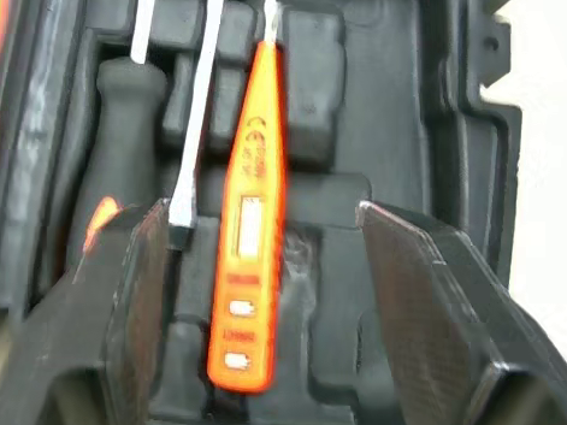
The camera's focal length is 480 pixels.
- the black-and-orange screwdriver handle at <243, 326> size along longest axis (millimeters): 113
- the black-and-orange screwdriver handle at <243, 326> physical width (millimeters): 19
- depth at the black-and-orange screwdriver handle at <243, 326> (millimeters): 141
